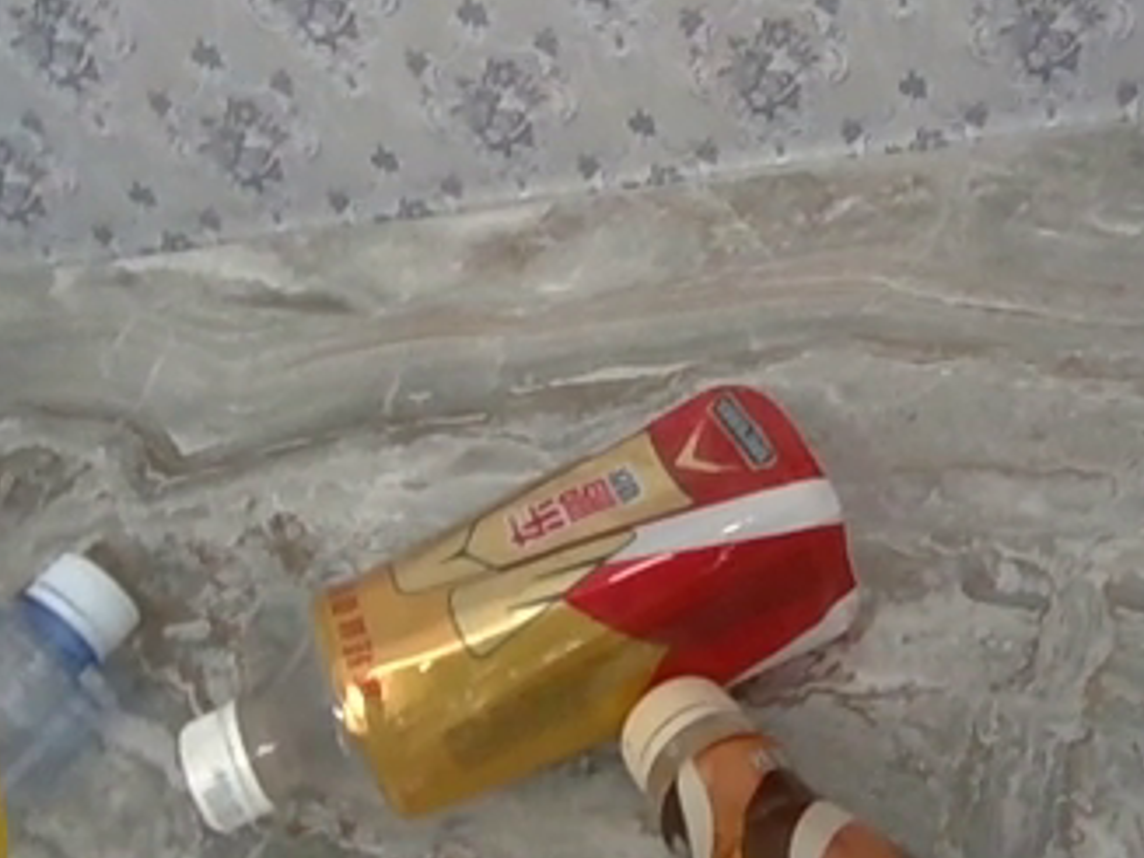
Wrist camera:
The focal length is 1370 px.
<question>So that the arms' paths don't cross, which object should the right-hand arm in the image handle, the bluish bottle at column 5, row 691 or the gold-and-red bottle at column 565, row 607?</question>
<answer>The gold-and-red bottle</answer>
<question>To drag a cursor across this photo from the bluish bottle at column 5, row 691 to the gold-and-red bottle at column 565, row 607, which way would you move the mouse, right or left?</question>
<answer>Right</answer>
